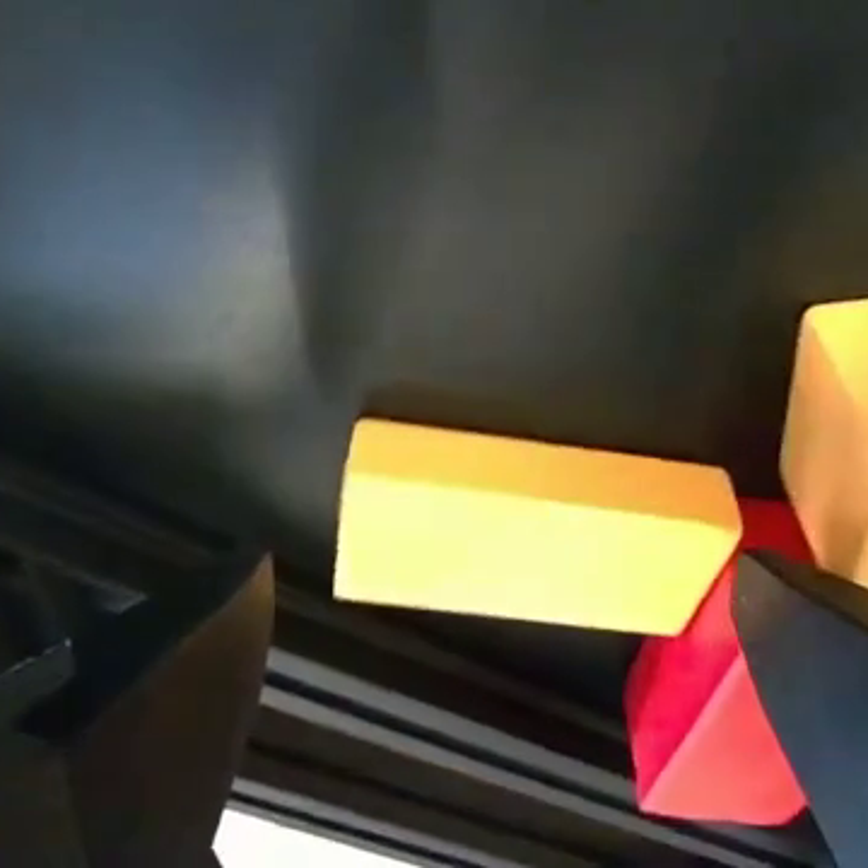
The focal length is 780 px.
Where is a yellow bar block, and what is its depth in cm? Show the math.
Location: (495, 526)
Edge pixels: (528, 618), (548, 444)
Size in the image = √((548 − 528)² + (618 − 444)²) = 175 px
Physical size ≈ 3.0 cm
Distance from the camera = focal length × physical size ÷ size in the image = 780 × 3.0 ÷ 175 = 13.4 cm
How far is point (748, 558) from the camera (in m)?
0.103
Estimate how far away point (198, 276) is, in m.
0.119
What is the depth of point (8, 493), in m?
0.134
